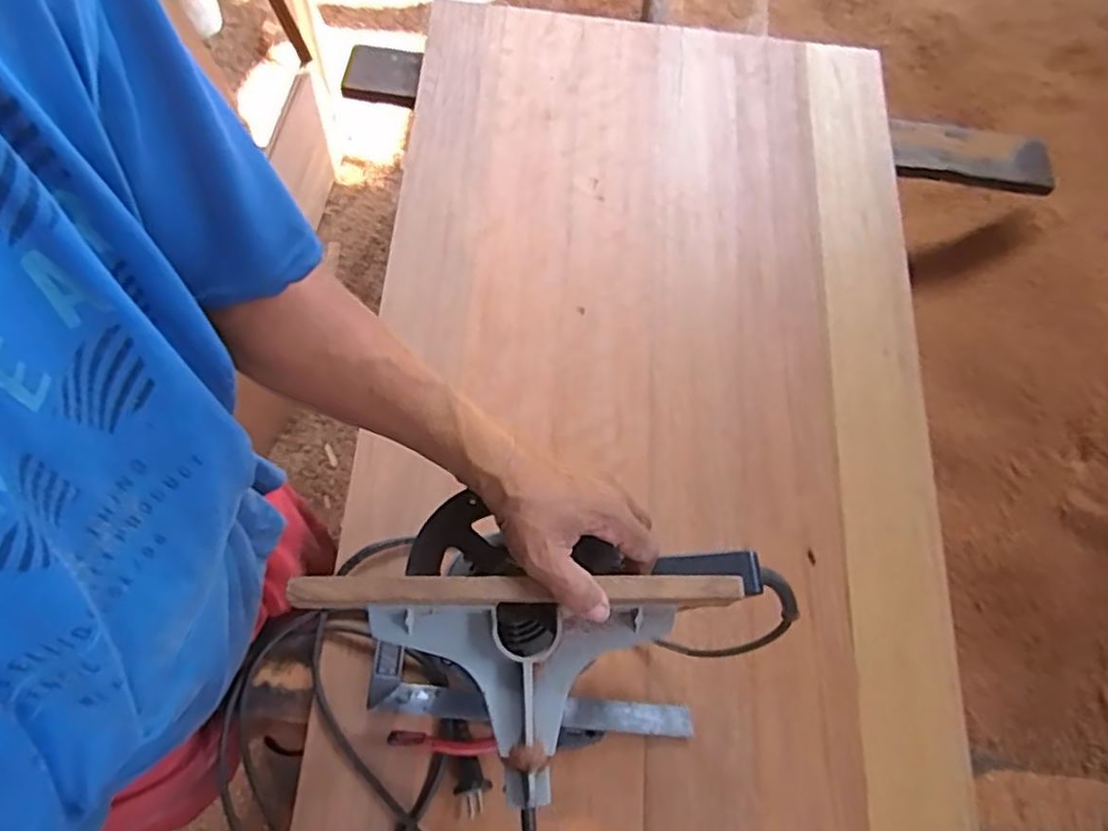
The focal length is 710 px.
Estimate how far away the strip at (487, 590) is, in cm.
48.2
